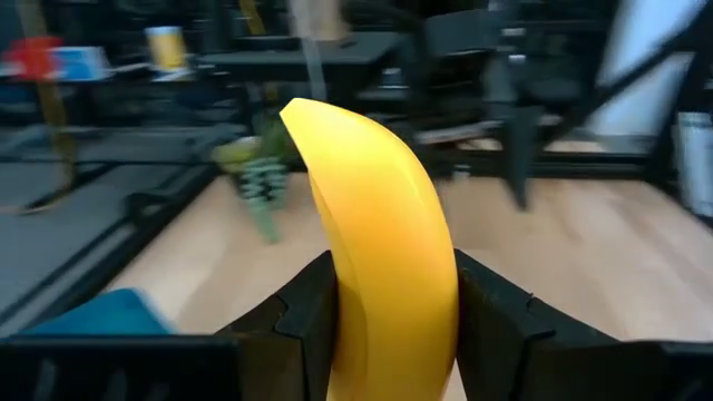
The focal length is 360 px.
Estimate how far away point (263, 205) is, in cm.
50.1
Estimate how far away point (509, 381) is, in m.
0.065
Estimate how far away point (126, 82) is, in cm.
177.2
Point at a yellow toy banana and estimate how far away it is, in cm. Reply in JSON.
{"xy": [372, 187], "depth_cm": 8.1}
